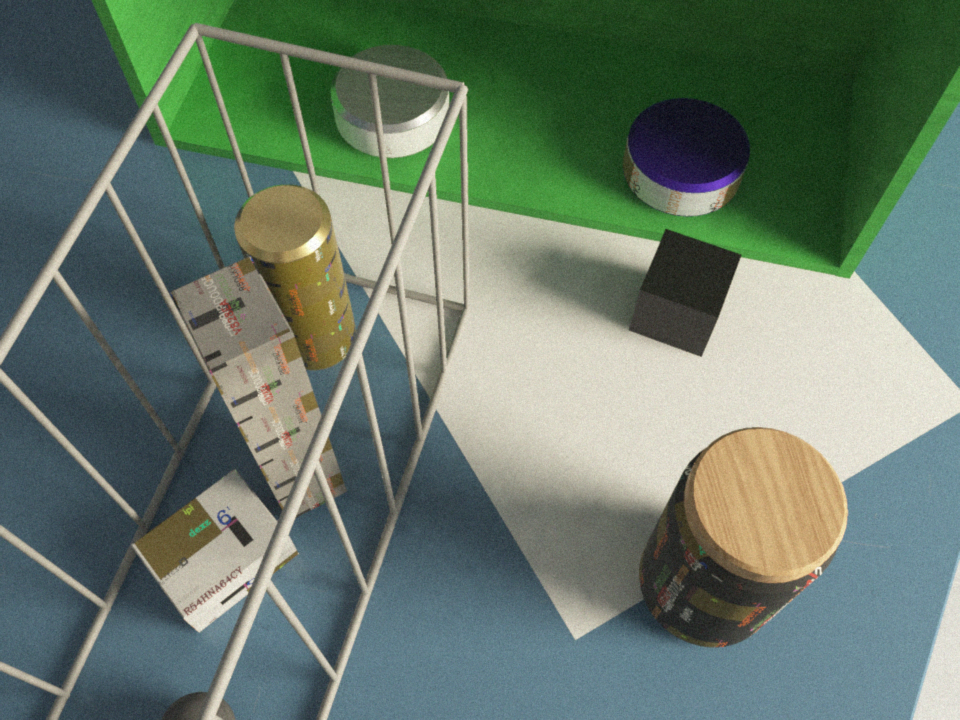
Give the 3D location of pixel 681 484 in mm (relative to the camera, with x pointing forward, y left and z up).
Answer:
(468, -97, -60)

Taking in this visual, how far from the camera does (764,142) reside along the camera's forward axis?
0.717 metres

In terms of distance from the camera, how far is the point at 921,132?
543 mm

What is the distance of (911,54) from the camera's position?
59.6 centimetres

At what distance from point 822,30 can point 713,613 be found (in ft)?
1.486

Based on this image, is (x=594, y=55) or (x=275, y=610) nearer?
(x=275, y=610)

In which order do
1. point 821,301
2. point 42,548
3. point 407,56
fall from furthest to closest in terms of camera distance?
point 407,56, point 821,301, point 42,548

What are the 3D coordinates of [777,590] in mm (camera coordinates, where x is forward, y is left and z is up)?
(444, -136, -106)

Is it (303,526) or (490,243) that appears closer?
(303,526)

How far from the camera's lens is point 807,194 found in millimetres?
694

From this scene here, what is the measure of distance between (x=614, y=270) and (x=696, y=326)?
85 millimetres

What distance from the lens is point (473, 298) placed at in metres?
0.664

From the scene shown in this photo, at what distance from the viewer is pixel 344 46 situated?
0.762 metres

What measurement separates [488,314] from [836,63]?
338 mm

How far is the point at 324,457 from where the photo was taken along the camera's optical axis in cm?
54.1

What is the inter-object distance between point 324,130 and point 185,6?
5.24 inches

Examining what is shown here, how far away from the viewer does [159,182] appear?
0.711 metres
